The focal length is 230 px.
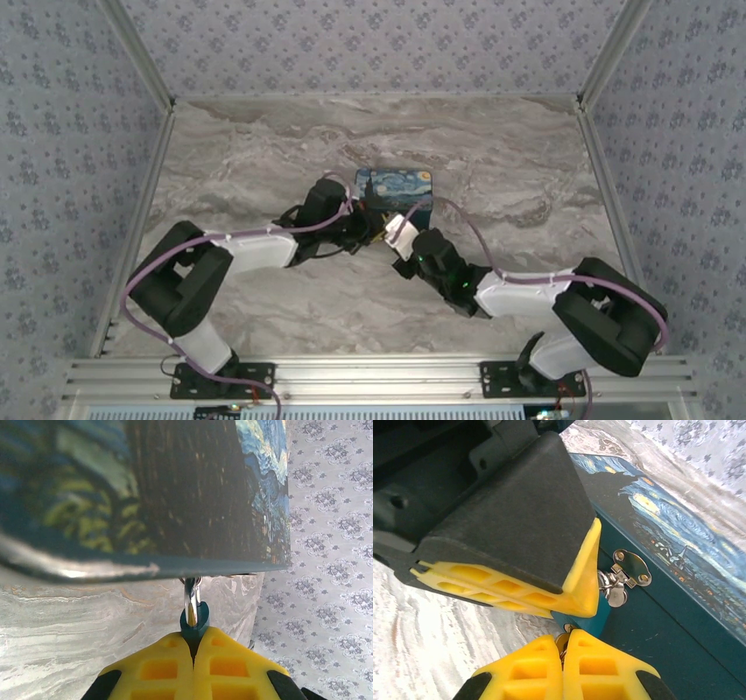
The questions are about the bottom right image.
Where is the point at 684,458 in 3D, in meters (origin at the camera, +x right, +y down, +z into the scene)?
(0.248, -0.203, 0.452)

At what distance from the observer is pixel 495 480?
59 millimetres

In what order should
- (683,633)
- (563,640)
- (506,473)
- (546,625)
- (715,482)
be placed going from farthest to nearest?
(715,482), (546,625), (683,633), (563,640), (506,473)

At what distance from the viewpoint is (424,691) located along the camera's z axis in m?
0.138

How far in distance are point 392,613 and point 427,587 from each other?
4.30 inches

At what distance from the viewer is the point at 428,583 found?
0.074 meters

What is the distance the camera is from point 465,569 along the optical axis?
65 mm

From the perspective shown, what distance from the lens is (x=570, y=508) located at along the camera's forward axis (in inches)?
2.97

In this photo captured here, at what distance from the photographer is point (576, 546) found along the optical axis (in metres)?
0.074

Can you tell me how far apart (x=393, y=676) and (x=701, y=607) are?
17.6cm

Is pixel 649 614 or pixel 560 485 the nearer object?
pixel 560 485

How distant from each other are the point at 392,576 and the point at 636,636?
177 mm

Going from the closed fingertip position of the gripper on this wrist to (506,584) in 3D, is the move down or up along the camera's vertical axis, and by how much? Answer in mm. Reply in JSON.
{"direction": "up", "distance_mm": 28}

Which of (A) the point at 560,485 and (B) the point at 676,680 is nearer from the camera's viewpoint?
(A) the point at 560,485

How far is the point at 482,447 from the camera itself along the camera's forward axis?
61mm

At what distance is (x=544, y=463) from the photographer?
0.229ft

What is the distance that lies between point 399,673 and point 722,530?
0.411 m

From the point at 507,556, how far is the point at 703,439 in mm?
529

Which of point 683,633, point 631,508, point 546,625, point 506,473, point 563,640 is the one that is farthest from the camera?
point 546,625

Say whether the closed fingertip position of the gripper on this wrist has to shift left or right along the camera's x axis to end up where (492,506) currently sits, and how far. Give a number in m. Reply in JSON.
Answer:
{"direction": "left", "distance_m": 0.017}

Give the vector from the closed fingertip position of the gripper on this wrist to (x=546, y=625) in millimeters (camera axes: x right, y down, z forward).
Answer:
(-12, 17, 89)

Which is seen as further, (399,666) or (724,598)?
(399,666)

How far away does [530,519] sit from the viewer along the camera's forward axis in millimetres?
62

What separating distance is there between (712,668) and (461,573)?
4.53 inches

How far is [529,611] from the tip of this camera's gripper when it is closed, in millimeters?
20

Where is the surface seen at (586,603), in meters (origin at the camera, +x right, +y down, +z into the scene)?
(0.010, 0.016, 0.086)

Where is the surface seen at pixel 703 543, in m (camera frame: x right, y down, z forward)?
(0.094, -0.011, 0.149)
